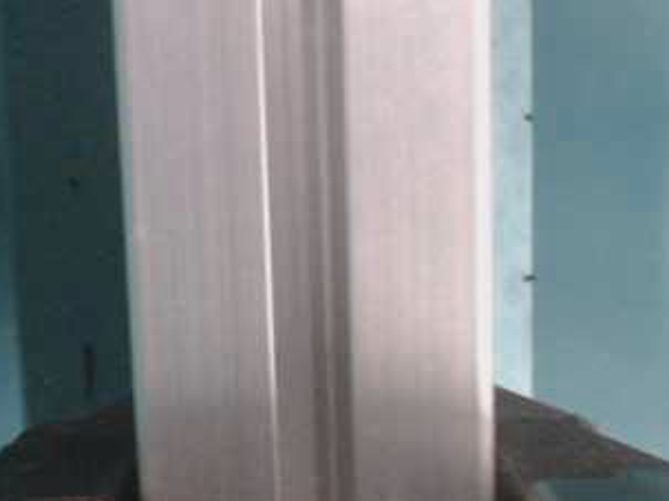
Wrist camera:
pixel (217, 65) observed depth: 11 centimeters.
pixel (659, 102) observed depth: 17 centimeters.
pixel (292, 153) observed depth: 11 centimeters.
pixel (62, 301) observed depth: 17 centimeters.
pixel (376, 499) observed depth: 11 centimeters.
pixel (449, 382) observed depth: 11 centimeters.
